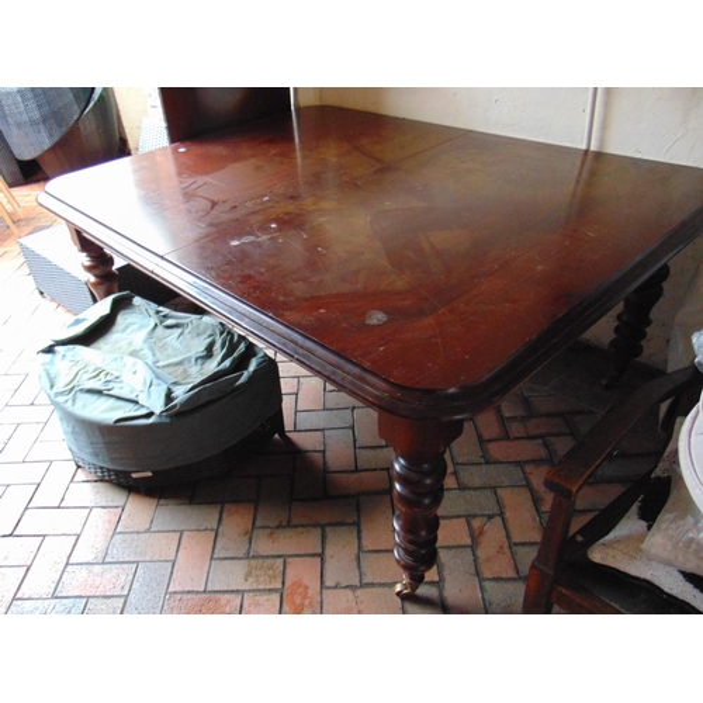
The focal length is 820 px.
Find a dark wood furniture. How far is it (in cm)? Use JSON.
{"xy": [218, 108], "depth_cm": 406.5}
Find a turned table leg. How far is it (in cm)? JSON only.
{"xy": [416, 491], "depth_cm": 260.6}
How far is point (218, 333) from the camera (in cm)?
360.8
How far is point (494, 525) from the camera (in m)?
3.389
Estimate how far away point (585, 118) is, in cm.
359.1
